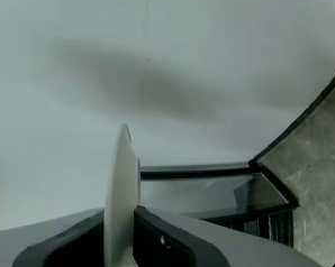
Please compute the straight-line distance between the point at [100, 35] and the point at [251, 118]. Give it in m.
~0.668 m
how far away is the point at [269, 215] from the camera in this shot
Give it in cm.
~78.6 cm
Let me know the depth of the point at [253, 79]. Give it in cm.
~55.2 cm
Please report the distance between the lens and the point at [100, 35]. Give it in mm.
~345 mm
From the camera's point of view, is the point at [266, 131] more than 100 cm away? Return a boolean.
false
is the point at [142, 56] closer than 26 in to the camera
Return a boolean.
true
